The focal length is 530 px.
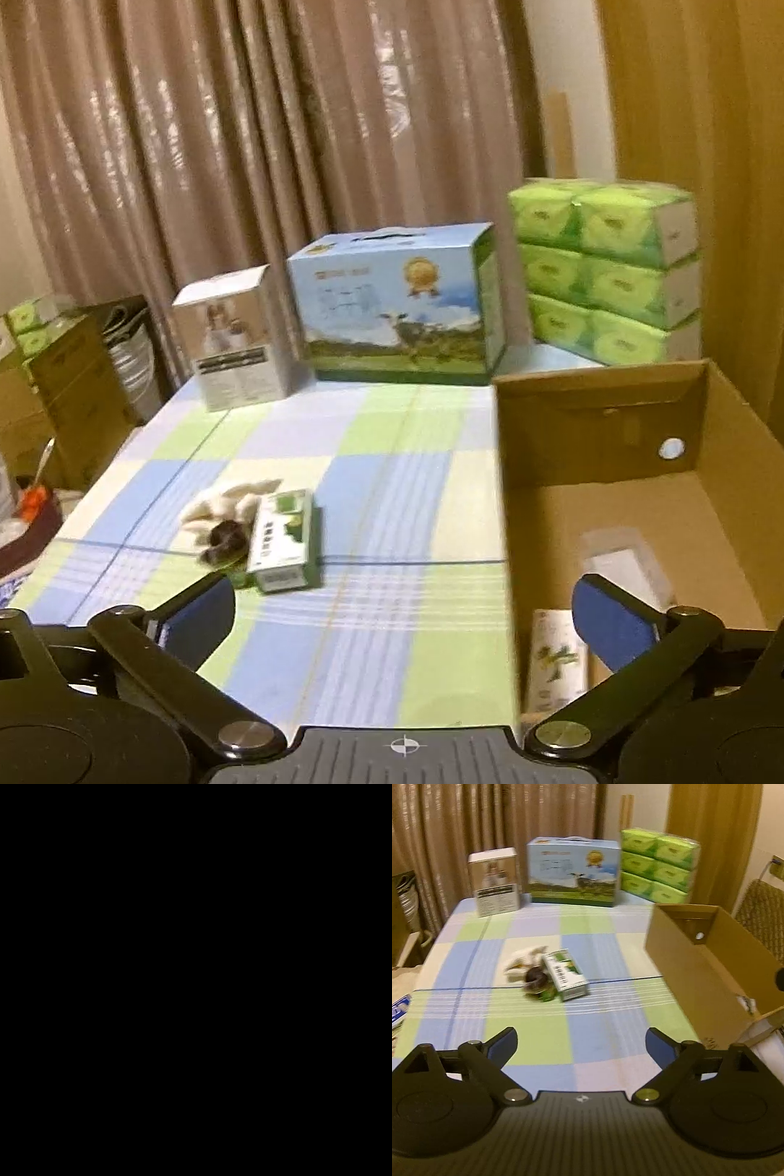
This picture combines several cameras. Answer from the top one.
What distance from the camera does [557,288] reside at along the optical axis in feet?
2.46

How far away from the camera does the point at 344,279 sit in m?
0.73

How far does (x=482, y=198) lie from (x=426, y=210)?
17.4 centimetres

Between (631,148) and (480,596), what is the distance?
0.63 metres

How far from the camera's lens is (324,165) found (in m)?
1.52

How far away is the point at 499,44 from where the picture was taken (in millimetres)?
1258

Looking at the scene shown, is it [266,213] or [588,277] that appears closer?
[588,277]

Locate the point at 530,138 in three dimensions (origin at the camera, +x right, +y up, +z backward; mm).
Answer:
(384, 726, -1389)

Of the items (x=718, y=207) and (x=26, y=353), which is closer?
(x=718, y=207)

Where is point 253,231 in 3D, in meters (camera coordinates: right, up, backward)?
(-0.435, 0.515, -1.629)

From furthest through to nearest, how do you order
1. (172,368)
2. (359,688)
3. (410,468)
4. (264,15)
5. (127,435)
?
(172,368)
(127,435)
(264,15)
(410,468)
(359,688)

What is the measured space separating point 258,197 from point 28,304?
77.0 centimetres

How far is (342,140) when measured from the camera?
1.47 meters

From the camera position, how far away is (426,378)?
2.494ft

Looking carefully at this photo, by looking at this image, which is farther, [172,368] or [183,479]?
[172,368]

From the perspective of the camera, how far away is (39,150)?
158.0 centimetres

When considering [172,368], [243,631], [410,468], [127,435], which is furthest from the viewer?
[172,368]

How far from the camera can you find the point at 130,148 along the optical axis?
1505mm

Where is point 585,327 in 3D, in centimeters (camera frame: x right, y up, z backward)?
(27.2, 9.5, -73.2)

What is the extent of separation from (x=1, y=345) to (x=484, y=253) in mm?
1526

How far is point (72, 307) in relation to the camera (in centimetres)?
148.9

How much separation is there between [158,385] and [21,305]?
59.9cm

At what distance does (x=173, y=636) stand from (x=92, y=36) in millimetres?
1993
